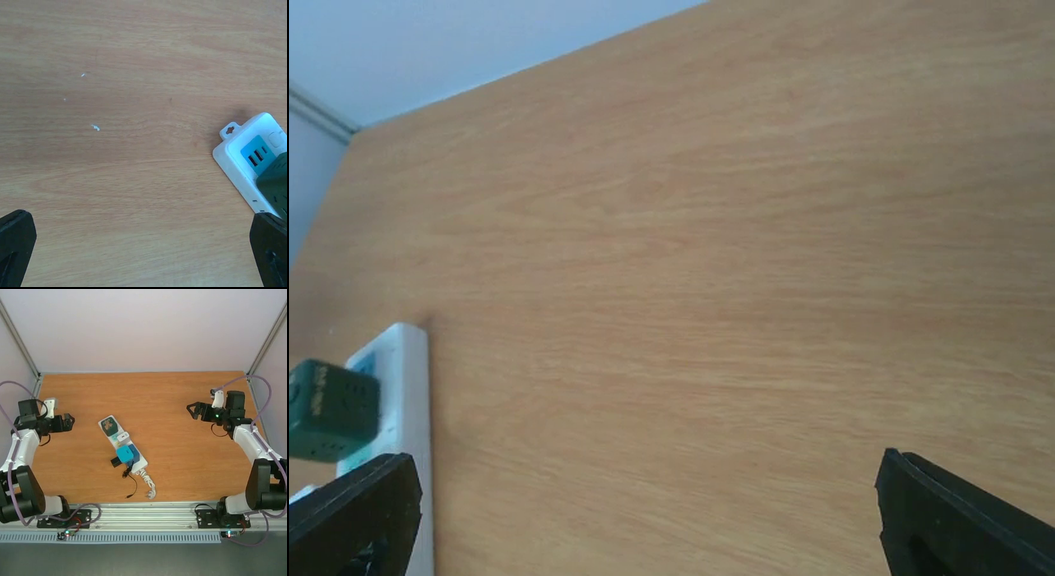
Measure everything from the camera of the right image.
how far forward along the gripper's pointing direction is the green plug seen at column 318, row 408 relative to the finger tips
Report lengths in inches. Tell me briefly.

Roughly 8.1 inches.

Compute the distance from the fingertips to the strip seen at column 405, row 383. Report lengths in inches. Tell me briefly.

About 13.9 inches from the strip seen at column 405, row 383.

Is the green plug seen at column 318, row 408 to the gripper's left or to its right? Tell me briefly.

Hmm, left.

